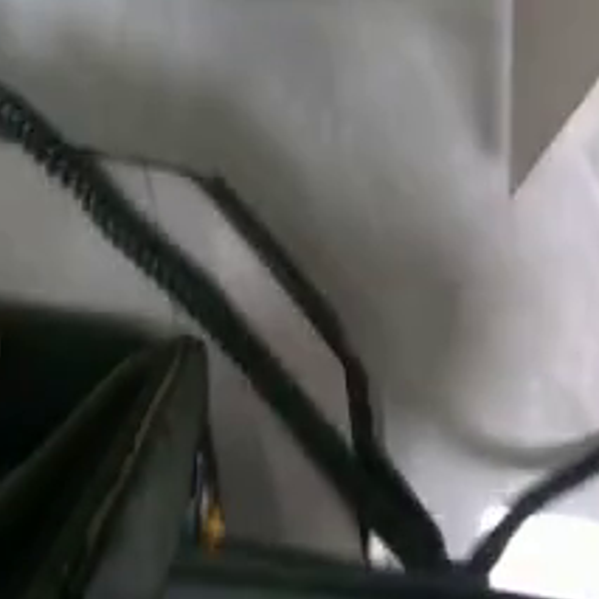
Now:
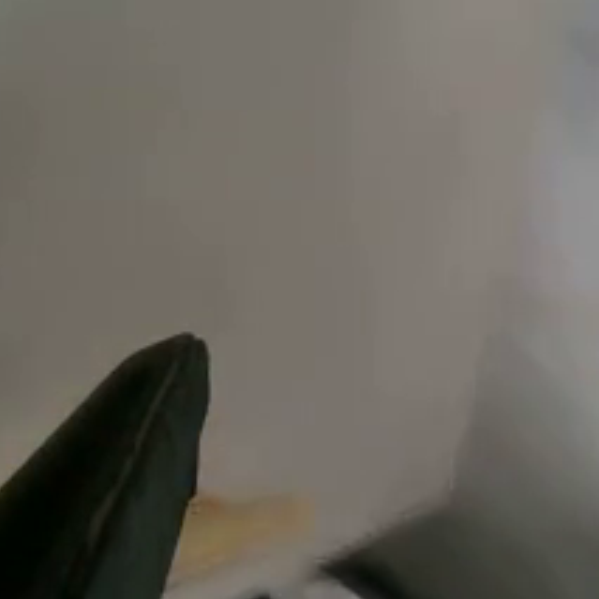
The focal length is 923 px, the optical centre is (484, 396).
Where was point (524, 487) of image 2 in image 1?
[385, 199]
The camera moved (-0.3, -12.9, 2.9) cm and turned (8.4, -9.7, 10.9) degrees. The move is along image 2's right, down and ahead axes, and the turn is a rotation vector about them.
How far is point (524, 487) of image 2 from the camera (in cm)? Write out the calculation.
In image 1: (385, 199)
Lens distortion: small
With the camera's turn undone = (385, 199) rotated by (-8.4, 9.7, -10.9) degrees = (520, 344)
Shift in y = 344 − 487 = -143 px
Pixels from centre = 344 − 396 = -52 px
Depth = (focal length × move down − pixels from centre × move ahead) / shift = (923 × (-12.9) − (-52) × 2.9) / (-143) = (-11906.7 − (-150.8)) / (-143) = -11755.9 / (-143) = 82.2 cm
